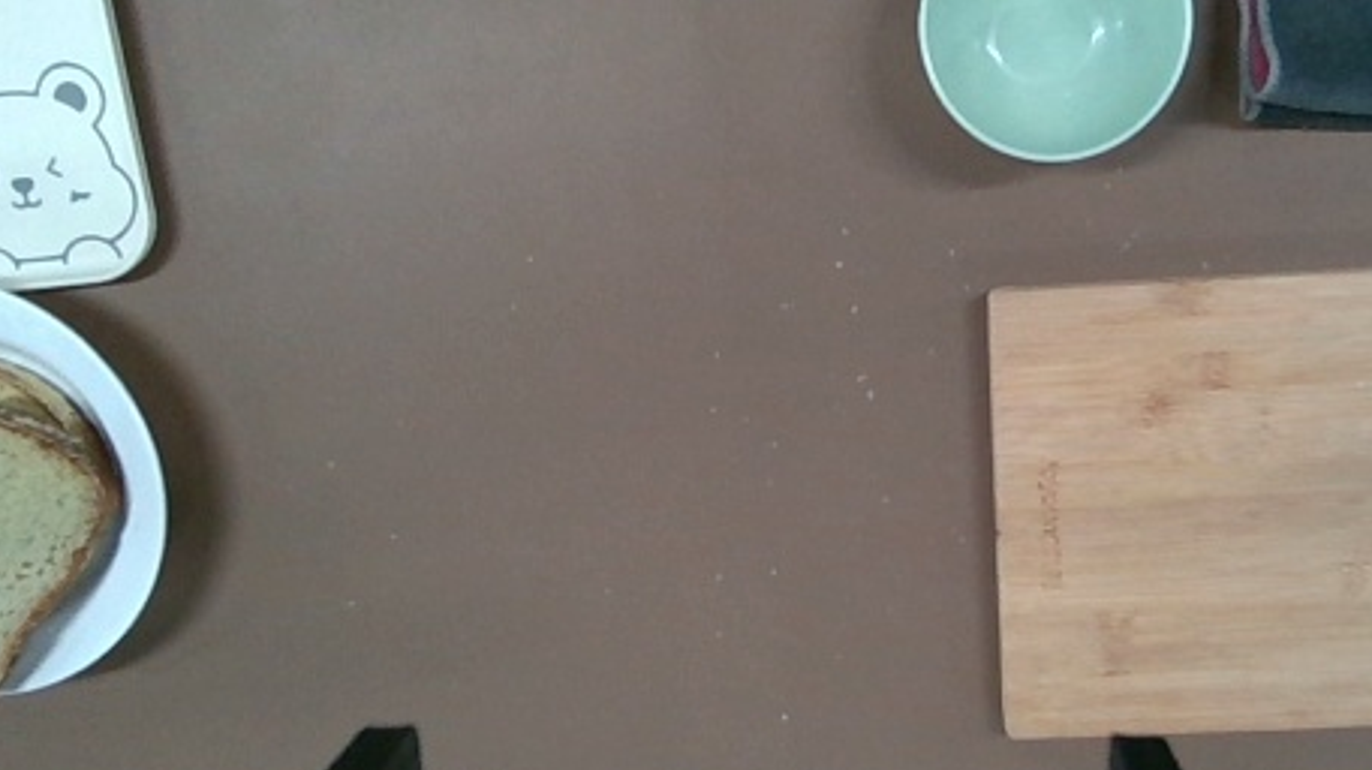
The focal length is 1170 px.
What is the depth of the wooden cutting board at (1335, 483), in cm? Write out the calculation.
Physical size: about 23.7 cm
Endpoints: (1326, 275), (1347, 725)
Size in pixels = sqrt((1347 - 1326)^2 + (725 - 275)^2) = 450 px
Distance from the camera = focal length * physical size / size in pixels = 1170 * 23.7 / 450 = 61.6 cm
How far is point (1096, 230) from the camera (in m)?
0.580
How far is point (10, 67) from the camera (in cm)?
58.9
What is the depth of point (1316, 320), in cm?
56.8
